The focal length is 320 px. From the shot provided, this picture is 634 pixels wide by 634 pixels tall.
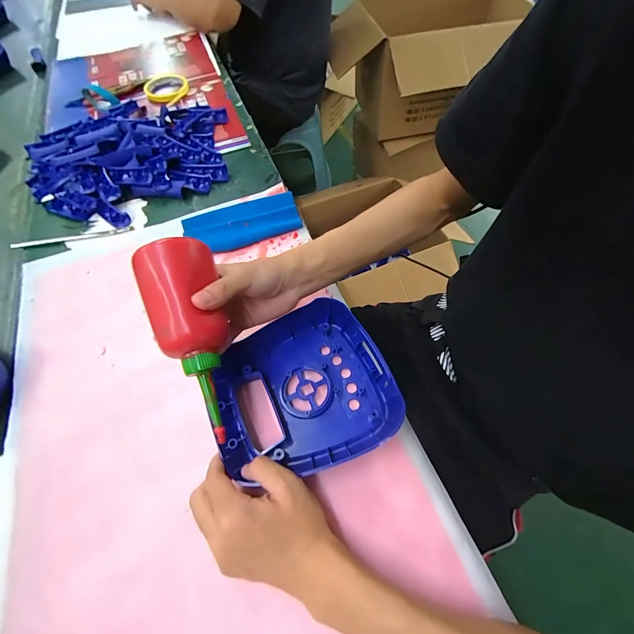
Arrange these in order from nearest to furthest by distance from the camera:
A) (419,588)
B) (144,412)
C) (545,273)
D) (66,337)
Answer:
(419,588)
(545,273)
(144,412)
(66,337)

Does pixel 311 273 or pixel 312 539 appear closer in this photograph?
pixel 312 539

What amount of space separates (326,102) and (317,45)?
0.762 metres

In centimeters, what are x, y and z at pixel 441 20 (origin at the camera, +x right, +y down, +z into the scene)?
(49.5, -117.4, 122.6)

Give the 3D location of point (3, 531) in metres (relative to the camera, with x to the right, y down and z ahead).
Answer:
(-0.293, 0.201, 0.311)

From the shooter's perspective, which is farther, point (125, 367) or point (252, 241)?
point (252, 241)

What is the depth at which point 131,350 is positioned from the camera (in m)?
0.406

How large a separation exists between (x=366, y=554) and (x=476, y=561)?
0.094m

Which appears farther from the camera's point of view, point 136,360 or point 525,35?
point 136,360

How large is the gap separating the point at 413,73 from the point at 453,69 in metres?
0.125

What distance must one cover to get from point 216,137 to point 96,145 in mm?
199

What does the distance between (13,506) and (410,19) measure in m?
1.730

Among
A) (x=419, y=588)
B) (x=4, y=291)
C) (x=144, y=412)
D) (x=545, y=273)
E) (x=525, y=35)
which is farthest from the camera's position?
(x=4, y=291)

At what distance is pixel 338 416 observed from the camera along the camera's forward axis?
33.1 centimetres

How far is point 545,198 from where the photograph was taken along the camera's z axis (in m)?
0.240

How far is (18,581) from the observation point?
0.955ft

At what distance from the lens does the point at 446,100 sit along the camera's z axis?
115.7 centimetres

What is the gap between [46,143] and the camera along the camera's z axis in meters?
0.611

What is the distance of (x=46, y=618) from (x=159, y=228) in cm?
45.3

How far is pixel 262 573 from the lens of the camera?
0.238 meters

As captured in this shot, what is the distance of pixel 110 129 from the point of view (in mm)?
584

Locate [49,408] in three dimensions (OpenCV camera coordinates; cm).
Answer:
(-28.5, 9.8, 35.3)

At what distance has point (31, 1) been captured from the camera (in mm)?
1133
